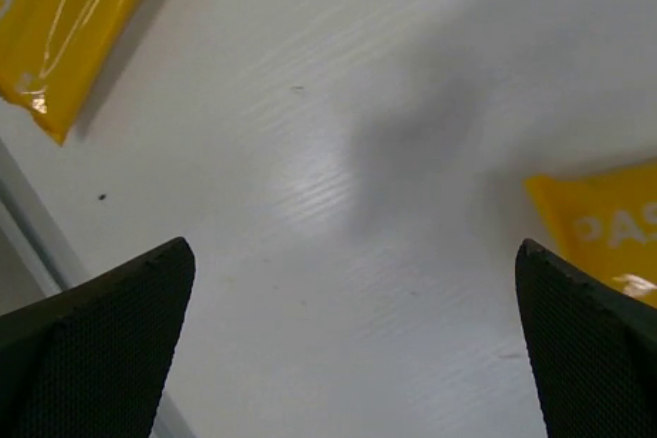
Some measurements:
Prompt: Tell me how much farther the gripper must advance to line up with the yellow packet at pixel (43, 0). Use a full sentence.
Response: Along where the gripper points, the separation between its tips and the yellow packet at pixel (43, 0) is 14.3cm.

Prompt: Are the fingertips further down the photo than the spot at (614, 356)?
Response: No.

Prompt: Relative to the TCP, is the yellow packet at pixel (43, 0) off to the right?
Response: No

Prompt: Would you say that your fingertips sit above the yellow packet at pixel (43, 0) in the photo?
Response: No.

